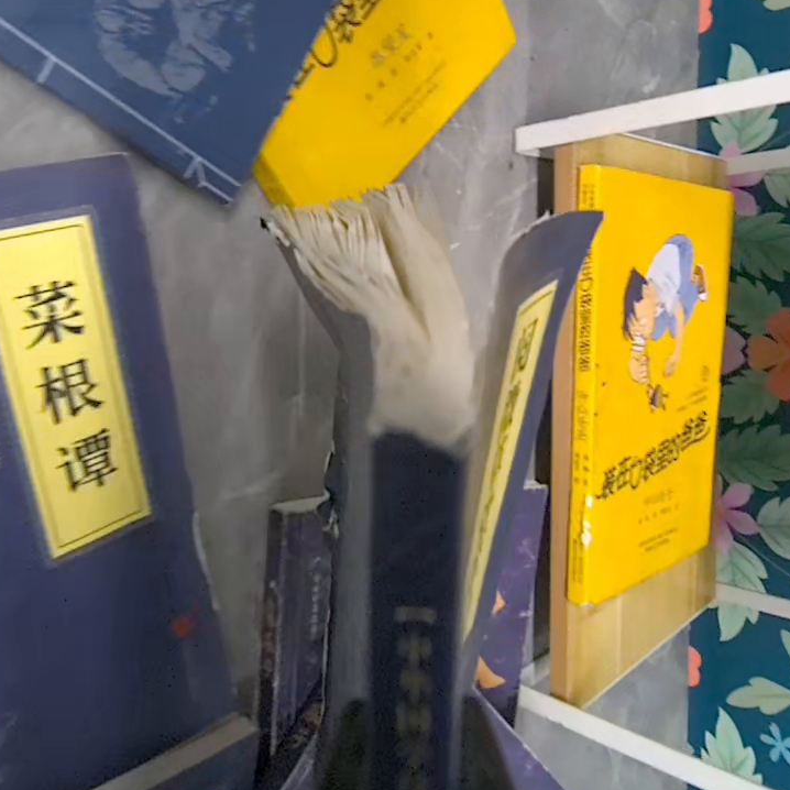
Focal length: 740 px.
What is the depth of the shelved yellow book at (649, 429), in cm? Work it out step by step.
Real span ~ 20.7 cm
Endpoints: (645, 578), (656, 175)
Span in the image = sqrt((656 - 645)**2 + (578 - 175)**2) = 403 px
Depth = focal length * real span / span in the image = 740 * 20.7 / 403 = 38.0 cm
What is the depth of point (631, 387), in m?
0.395
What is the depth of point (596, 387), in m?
0.370
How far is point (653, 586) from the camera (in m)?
0.453
